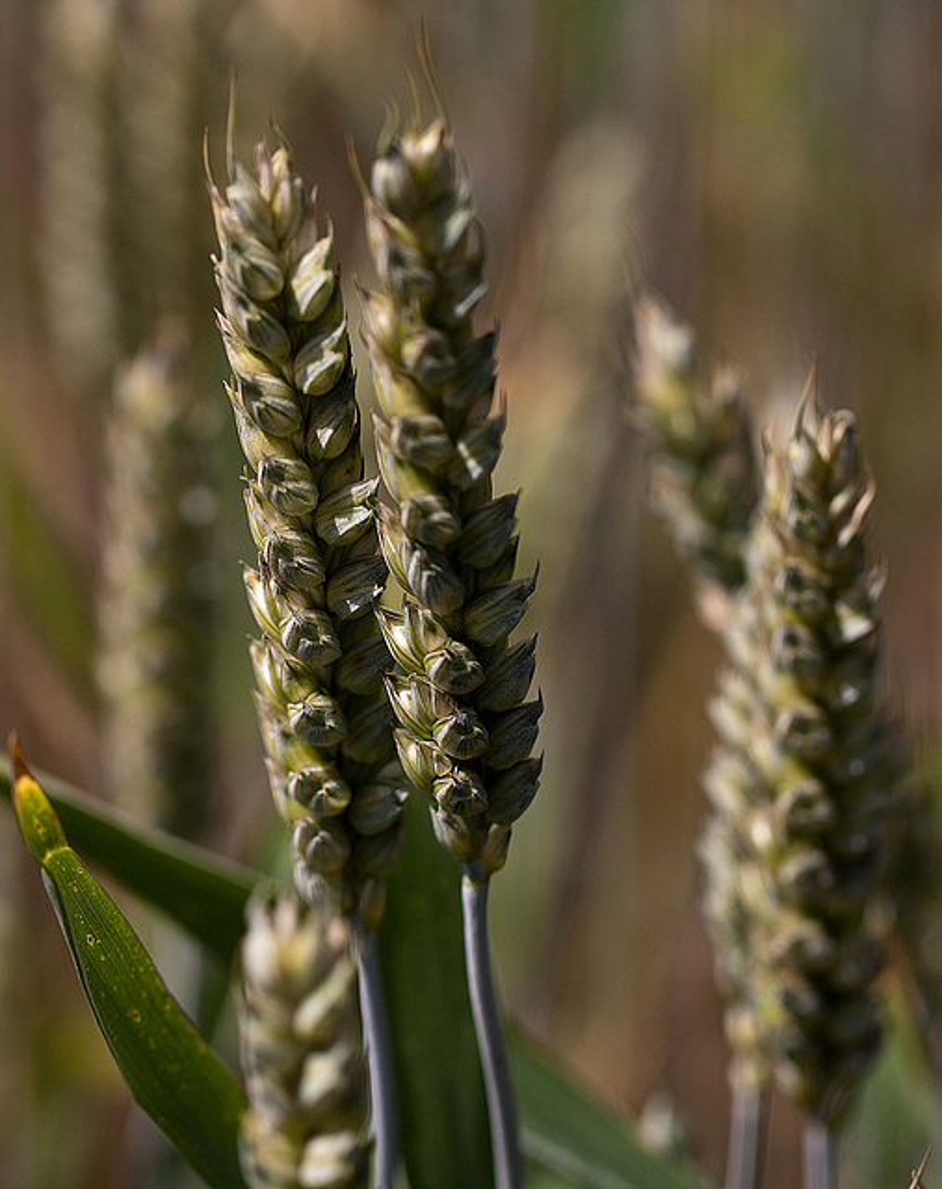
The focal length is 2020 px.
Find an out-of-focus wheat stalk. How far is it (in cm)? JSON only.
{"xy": [158, 589], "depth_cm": 34.8}
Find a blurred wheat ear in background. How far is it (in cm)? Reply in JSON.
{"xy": [803, 786], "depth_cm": 24.3}
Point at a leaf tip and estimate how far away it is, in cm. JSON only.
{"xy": [34, 809], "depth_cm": 21.7}
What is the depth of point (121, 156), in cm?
44.4
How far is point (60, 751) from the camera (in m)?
0.481
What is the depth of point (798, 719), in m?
0.240
